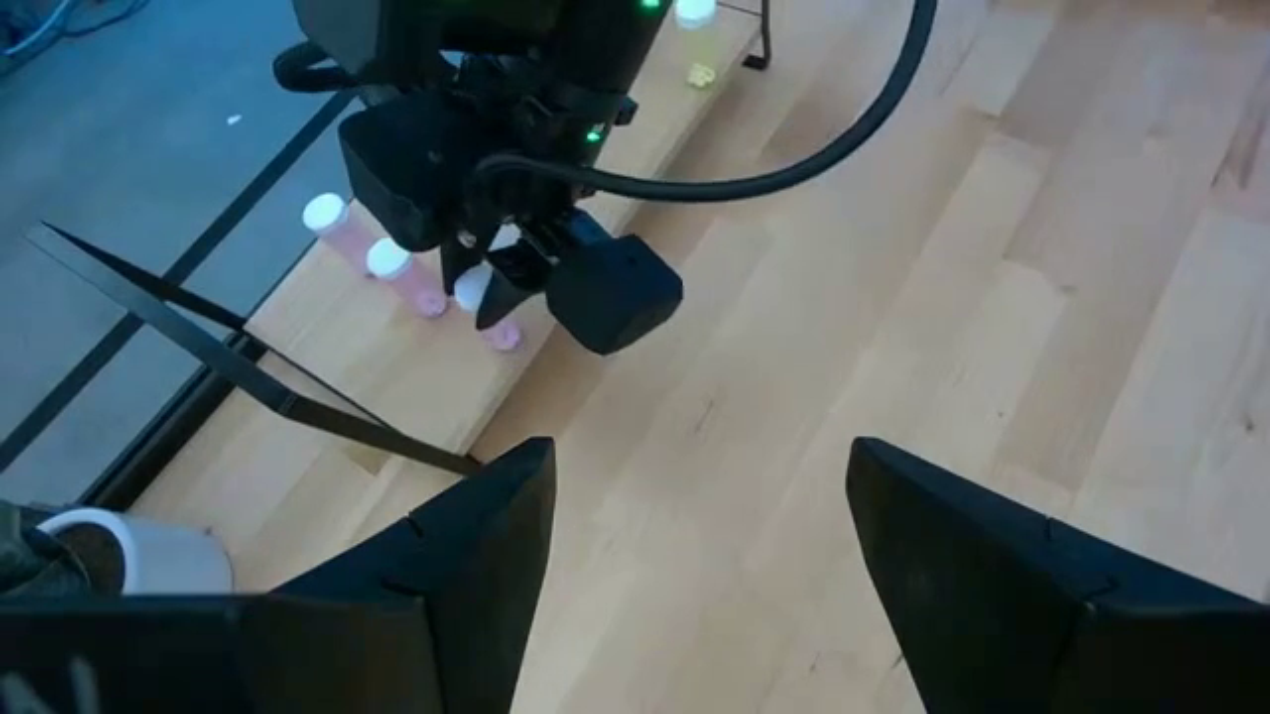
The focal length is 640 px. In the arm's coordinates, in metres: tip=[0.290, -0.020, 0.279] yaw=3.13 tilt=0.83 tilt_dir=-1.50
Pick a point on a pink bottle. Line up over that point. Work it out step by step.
Pink bottle: pixel (346, 235)
Going straight down, the gripper lands at: (707, 628)
Gap right in the picture: about -0.222 m
Gap up in the picture: about 0.228 m
Picture right, in the arm's axes = (cos(yaw), sin(yaw)) = (cos(3.13), sin(3.13)) = (-1.000, 0.012)
Picture up, in the arm's axes = (-sin(yaw), cos(yaw)) = (-0.012, -1.000)
Move = gap right * picture right + gap up * picture up = -0.222 * (-1.000, 0.012) + 0.228 * (-0.012, -1.000) = (0.219, -0.231) m
Goal = tip + move = (0.290, -0.020) + (0.219, -0.231) = (0.509, -0.251) m
Length of the move = sqrt(0.219^2 + (-0.231)^2) = 0.318 m
Already lined up (within 0.02 m)? 0.318 >= 0.02, so no
